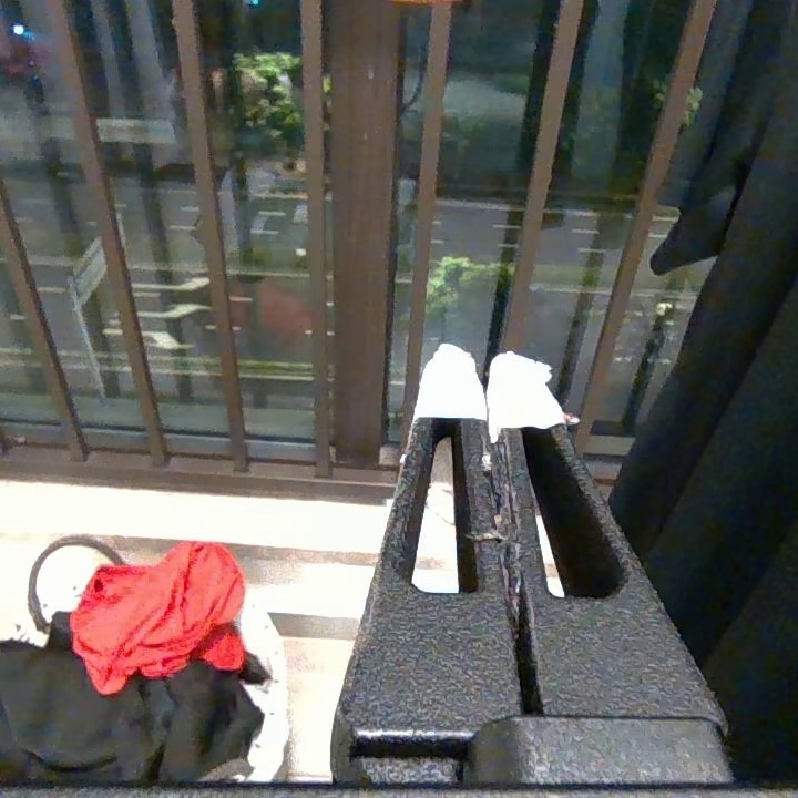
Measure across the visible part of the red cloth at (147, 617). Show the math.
Actual size ~ 20.5 cm
Endpoints: (72, 631), (242, 600)
Apparent size = sqrt((242 - 72)**2 + (631 - 600)**2) = 173 px
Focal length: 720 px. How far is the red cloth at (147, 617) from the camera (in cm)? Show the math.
Distance = focal length * actual size / apparent size = 720 * 20.5 / 173 = 85.3 cm
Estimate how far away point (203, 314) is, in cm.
101.4
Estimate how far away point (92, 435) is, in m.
1.167
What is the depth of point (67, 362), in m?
1.085
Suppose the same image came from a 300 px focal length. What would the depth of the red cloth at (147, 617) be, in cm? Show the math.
Distance = focal length * actual size / apparent size = 300 * 20.5 / 173 = 35.5 cm
